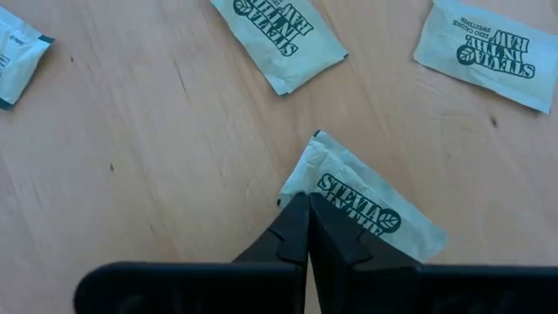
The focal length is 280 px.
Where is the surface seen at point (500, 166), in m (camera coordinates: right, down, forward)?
(0.080, 0.002, 0.102)

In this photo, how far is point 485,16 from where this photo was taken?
106 millimetres

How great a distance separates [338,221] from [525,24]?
4.15 inches

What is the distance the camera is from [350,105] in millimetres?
102

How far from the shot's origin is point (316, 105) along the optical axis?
0.10 meters

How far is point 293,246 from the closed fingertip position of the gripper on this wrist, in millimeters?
44

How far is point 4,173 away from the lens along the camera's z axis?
95mm

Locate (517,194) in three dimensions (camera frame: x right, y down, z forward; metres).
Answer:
(0.086, 0.012, 0.101)

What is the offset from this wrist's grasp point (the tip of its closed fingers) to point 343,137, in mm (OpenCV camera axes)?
(12, -27, -9)

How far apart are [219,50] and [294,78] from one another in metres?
0.03

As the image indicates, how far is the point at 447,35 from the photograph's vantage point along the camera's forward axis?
0.343 ft

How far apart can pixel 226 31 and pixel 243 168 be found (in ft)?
0.17

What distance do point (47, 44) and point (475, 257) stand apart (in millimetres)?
169

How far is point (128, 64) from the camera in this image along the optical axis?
100 millimetres

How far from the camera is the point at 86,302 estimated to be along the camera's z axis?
36 millimetres

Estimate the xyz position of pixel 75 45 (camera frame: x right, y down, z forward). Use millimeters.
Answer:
(-73, -40, 99)

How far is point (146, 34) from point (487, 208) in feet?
0.45

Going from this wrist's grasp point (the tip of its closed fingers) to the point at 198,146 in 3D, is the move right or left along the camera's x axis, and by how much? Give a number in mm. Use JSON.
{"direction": "left", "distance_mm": 39}

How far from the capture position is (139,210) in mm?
96

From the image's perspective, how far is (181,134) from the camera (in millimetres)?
99

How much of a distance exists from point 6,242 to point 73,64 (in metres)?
0.06
